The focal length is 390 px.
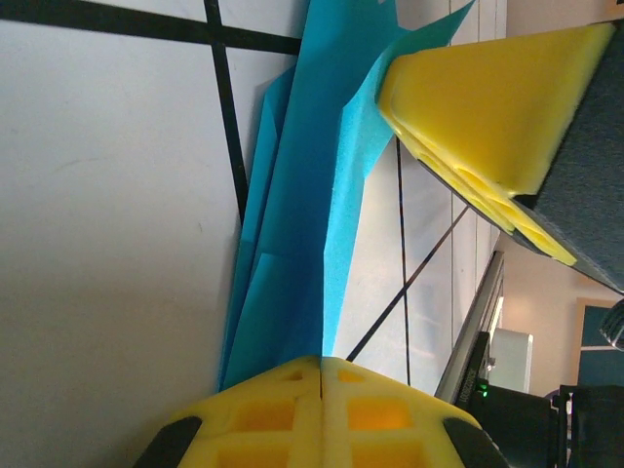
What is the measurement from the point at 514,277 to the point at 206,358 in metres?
0.627

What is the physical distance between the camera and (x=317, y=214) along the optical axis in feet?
0.306

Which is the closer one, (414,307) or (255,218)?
(255,218)

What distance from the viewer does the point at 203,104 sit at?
2.89 inches

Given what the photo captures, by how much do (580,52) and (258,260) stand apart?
7.5 centimetres

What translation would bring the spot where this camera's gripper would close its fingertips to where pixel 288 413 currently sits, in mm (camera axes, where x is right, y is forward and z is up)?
(-6, -22, 1)

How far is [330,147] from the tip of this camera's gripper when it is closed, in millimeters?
56

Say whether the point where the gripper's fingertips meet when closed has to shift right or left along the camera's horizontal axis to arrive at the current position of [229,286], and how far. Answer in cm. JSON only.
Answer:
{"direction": "left", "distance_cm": 1.9}

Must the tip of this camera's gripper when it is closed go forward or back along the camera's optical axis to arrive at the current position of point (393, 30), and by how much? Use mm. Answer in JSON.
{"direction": "forward", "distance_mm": 24}

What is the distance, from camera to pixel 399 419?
0.071 m

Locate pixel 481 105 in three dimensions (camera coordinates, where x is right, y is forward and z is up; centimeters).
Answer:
(3.6, 8.1, 2.8)

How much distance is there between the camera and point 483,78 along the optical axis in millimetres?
81

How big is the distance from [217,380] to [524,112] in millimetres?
83

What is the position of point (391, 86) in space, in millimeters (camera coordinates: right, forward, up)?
(20, 96, 37)

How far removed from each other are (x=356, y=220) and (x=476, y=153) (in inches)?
1.71

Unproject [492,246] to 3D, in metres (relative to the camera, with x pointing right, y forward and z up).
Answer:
(0.224, 0.470, -0.012)

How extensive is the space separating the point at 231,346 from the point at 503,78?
0.263 feet

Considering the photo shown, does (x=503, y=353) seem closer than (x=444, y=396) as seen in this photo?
No

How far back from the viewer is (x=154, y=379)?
68 mm

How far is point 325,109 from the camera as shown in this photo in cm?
9.5

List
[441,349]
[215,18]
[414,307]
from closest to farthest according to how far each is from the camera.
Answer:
[215,18]
[414,307]
[441,349]

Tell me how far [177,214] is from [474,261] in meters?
0.335

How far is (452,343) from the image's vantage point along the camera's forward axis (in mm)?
294

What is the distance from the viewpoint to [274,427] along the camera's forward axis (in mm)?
73

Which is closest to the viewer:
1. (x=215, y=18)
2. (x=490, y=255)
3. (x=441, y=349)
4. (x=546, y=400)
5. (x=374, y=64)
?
(x=215, y=18)

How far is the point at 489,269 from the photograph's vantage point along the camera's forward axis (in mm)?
496

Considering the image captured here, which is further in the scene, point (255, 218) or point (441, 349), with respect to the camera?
point (441, 349)
